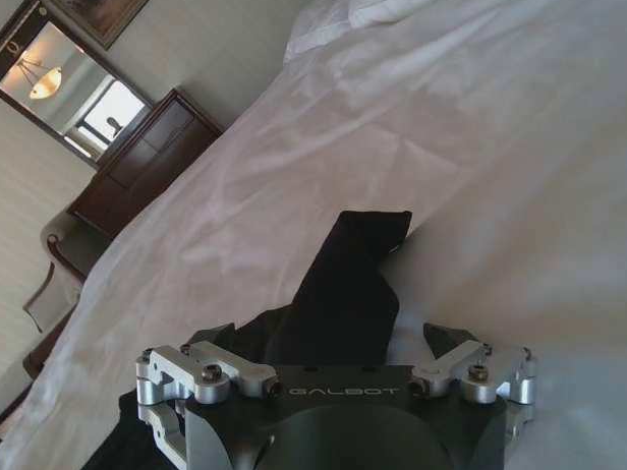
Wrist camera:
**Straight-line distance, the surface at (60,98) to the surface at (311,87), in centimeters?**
298.2 centimeters.

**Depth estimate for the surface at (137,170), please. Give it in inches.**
110.8 inches.

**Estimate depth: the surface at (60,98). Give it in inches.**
114.9 inches.

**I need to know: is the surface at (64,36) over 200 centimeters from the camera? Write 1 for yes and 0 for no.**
1

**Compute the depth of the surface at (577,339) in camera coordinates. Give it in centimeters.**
14.8 centimeters.

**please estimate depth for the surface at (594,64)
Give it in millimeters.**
243 millimeters.

